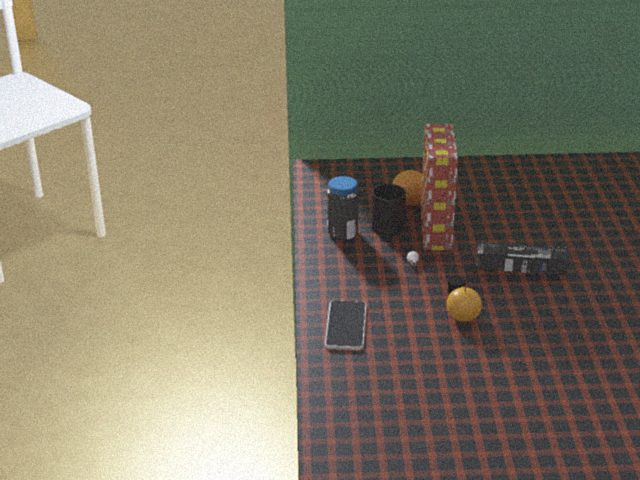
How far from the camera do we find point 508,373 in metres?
1.929

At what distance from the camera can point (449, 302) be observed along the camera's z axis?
2.045 meters

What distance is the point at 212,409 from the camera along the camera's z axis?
2.842 meters

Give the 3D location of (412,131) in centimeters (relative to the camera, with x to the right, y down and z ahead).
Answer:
(22.7, -26.6, 266.7)

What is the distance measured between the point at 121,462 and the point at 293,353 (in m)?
0.597

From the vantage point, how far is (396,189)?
2.341m

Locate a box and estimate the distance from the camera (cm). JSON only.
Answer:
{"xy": [522, 258], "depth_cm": 218.6}

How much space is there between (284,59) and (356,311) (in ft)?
9.646

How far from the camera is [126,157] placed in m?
4.066

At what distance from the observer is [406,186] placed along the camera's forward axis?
2390 mm

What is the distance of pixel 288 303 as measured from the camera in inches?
127.84

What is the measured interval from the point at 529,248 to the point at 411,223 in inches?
11.19

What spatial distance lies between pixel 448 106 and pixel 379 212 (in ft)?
1.516

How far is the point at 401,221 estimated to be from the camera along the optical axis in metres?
2.321

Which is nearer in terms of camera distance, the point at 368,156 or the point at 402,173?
the point at 402,173

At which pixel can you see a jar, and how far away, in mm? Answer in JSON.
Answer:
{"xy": [342, 208], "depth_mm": 2270}

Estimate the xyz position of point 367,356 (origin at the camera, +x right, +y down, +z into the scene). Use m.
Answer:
(0.086, 0.212, 1.976)

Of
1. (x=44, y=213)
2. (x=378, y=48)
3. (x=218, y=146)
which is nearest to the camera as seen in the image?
(x=378, y=48)

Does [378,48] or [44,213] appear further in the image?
[44,213]
